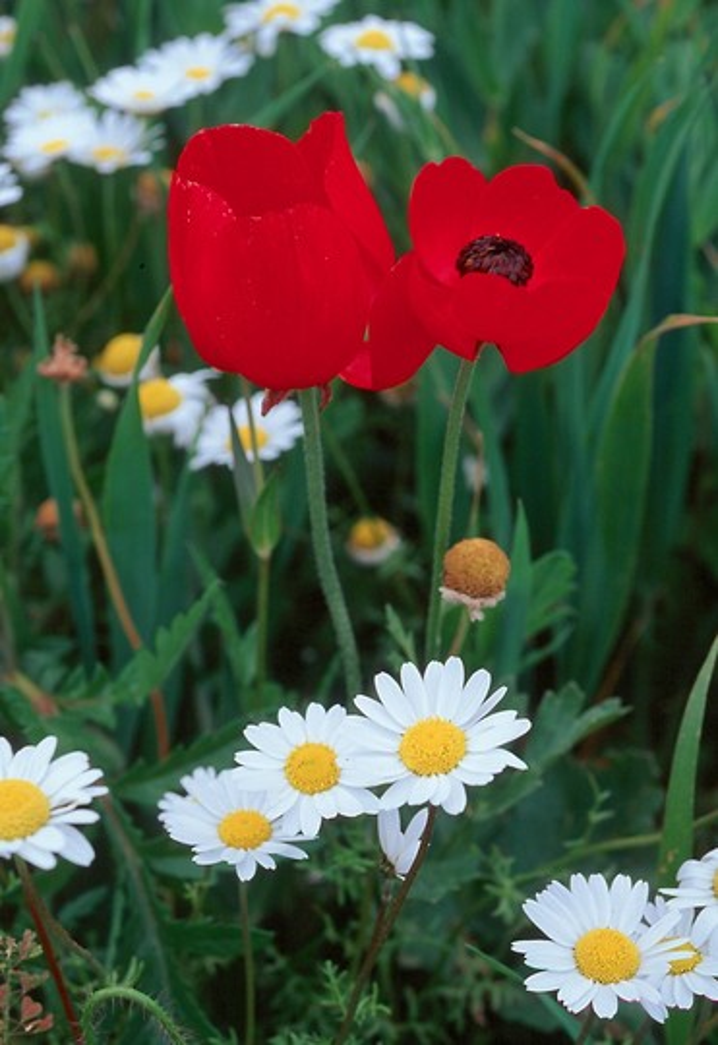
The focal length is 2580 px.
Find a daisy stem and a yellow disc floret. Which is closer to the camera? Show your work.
Daisy stem: pixel (105, 560), depth ~ 68.1 cm
Yellow disc floret: pixel (432, 746), depth ~ 50.4 cm
Comparison: 50.4 < 68.1
Closer to the camera: yellow disc floret
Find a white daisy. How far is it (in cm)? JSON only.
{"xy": [600, 945], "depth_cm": 50.2}
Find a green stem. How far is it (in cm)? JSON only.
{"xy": [324, 540], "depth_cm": 56.6}
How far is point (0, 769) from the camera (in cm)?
51.2
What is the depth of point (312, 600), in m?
0.831
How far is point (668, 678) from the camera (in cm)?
81.4
